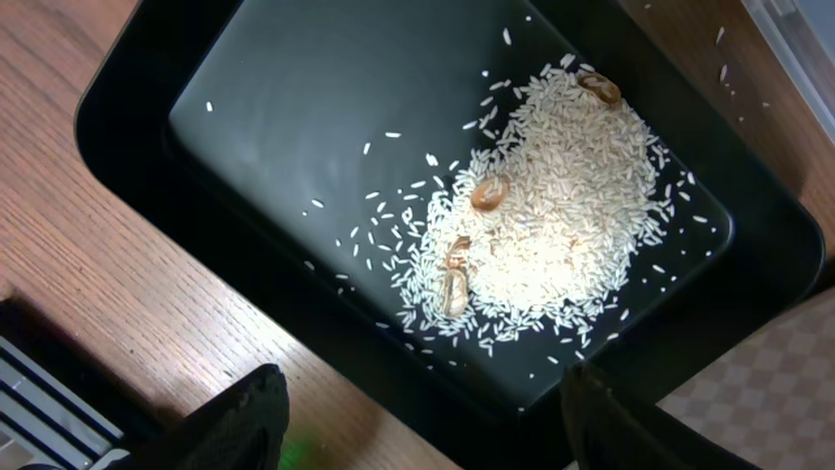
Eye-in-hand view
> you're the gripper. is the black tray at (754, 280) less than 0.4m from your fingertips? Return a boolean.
True
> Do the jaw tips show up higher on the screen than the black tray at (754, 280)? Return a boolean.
False
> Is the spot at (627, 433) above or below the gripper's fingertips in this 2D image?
Below
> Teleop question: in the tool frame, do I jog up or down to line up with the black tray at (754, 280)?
Down
